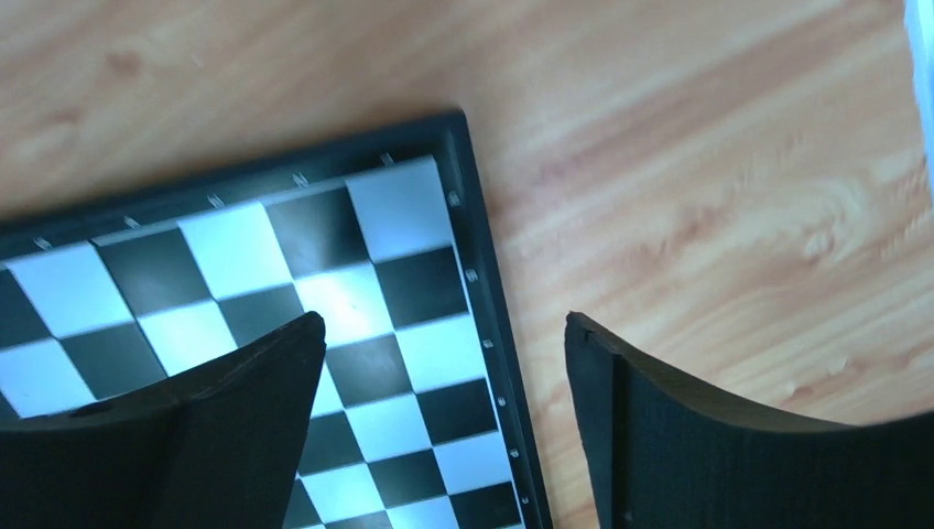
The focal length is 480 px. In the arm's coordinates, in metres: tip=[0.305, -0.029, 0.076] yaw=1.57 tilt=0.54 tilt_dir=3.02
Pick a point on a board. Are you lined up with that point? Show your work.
Board: at (335, 230)
Where the gripper would land: (441, 277)
Error right in the image ~ -0.039 m
Error up in the image ~ 0.020 m
Image right, in the arm's axes = (cos(yaw), sin(yaw)) = (cos(1.57), sin(1.57)) = (0.001, 1.000)
Image up, in the arm's axes = (-sin(yaw), cos(yaw)) = (-1.000, 0.001)
Move = error right * image right + error up * image up = -0.039 * (0.001, 1.000) + 0.020 * (-1.000, 0.001) = (-0.020, -0.039) m
New position = tip + move = (0.305, -0.029) + (-0.020, -0.039) = (0.285, -0.068) m
Distance to move = sqrt((-0.020)**2 + (-0.039)**2) = 0.044 m
Lined up (within 0.02 m)? 0.044 >= 0.02, so no
